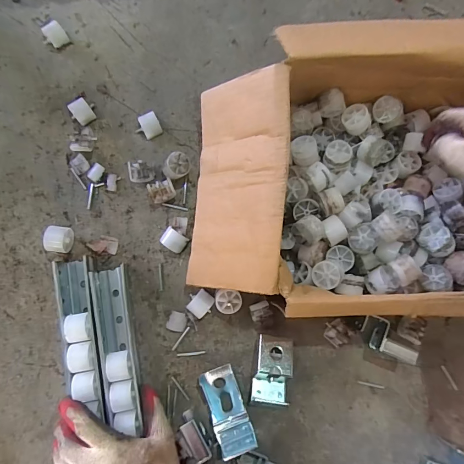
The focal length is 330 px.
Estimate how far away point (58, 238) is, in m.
0.434
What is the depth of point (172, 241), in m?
0.457
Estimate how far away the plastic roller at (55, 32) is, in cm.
49.6
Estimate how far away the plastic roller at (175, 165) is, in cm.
47.3
